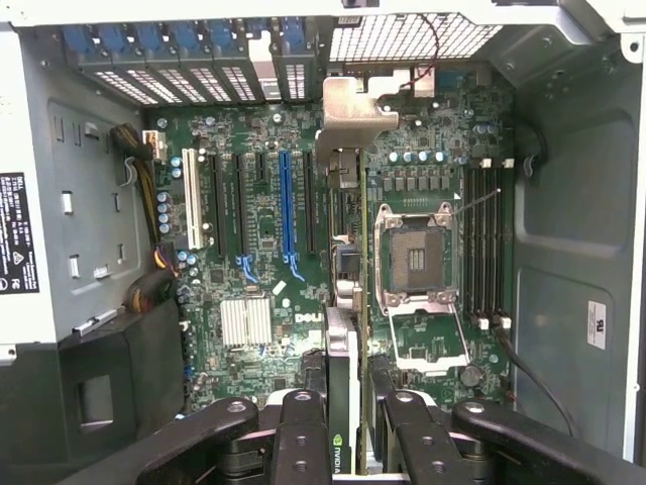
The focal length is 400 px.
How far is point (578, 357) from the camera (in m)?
0.281
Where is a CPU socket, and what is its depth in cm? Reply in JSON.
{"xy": [416, 245], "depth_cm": 35.8}
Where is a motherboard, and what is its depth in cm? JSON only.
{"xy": [258, 227], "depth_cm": 35.3}
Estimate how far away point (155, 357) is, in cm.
28.9
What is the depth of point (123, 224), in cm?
30.2
